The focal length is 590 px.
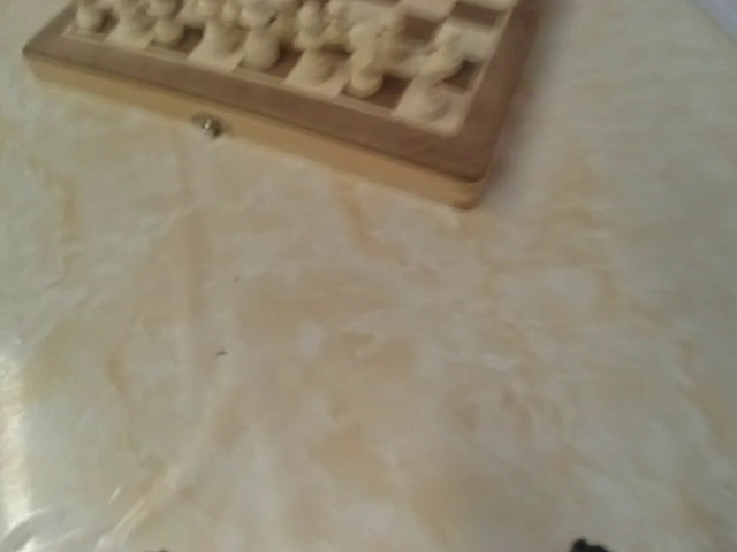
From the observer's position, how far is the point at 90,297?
251mm

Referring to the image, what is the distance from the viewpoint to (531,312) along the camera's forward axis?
24.8cm

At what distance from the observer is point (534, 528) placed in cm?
20.1

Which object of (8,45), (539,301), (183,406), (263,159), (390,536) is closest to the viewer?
(390,536)

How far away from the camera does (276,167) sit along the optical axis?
29.0 cm

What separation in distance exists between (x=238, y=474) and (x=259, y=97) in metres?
0.182

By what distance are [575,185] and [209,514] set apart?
0.227 metres

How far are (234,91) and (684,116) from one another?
0.257m

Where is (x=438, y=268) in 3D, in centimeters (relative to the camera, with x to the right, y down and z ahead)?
(3.3, -0.4, 26.0)

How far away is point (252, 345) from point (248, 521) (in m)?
0.071

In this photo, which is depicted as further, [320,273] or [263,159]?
[263,159]

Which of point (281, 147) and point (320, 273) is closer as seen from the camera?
point (320, 273)

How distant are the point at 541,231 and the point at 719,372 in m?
0.103

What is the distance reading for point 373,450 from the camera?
0.217 metres

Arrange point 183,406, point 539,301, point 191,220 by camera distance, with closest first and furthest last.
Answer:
1. point 183,406
2. point 539,301
3. point 191,220

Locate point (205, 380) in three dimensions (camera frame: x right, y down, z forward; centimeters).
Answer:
(-6.4, 4.2, 23.2)

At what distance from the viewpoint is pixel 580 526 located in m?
0.201

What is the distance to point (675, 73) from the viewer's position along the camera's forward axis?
0.337 m

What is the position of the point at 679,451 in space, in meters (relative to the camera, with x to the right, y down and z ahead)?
(0.128, 0.071, 0.215)

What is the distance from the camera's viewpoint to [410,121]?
0.917 ft

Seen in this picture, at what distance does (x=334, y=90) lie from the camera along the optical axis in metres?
0.290

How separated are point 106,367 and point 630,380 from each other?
22.0 centimetres

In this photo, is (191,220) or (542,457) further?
(191,220)
